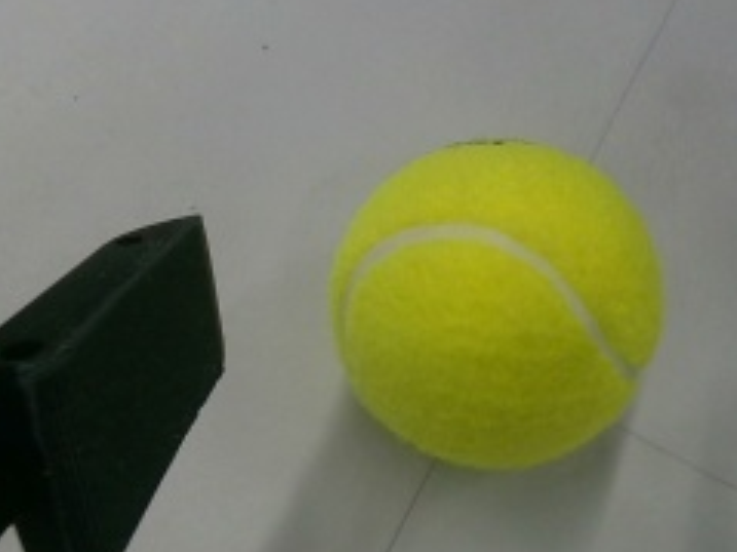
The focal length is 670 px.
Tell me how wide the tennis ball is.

2.4 inches

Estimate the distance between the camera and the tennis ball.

4.3 inches

